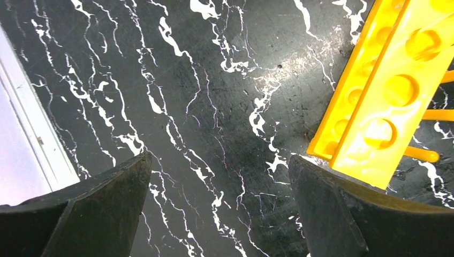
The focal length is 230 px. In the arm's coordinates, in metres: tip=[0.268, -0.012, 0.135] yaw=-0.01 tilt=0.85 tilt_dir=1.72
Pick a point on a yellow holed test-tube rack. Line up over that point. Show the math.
Yellow holed test-tube rack: at (415, 58)
Where the gripper would land: (239, 141)
Gap right in the image ~ 0.126 m
Gap up in the image ~ 0.065 m
Image right, in the arm's axes = (cos(yaw), sin(yaw)) = (cos(-0.01), sin(-0.01)) = (1.000, -0.010)
Image up, in the arm's axes = (-sin(yaw), cos(yaw)) = (0.010, 1.000)
Move = gap right * image right + gap up * image up = 0.126 * (1.000, -0.010) + 0.065 * (0.010, 1.000) = (0.127, 0.064) m
Target = tip + move = (0.268, -0.012) + (0.127, 0.064) = (0.395, 0.052) m
Distance to move = sqrt(0.127**2 + 0.064**2) = 0.142 m
Lined up to begin with (within 0.02 m)? 0.142 >= 0.02, so no
